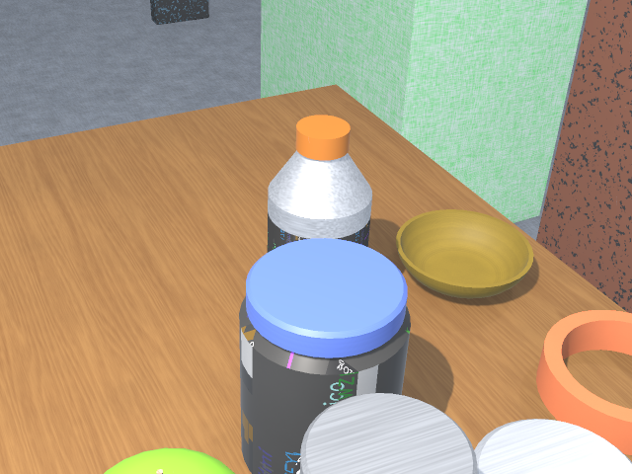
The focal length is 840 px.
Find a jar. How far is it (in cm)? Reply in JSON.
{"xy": [315, 341], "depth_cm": 35.7}
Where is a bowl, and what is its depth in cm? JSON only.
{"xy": [463, 253], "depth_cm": 59.9}
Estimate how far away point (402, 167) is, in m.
0.71
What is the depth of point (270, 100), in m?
0.81
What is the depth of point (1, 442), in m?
0.44
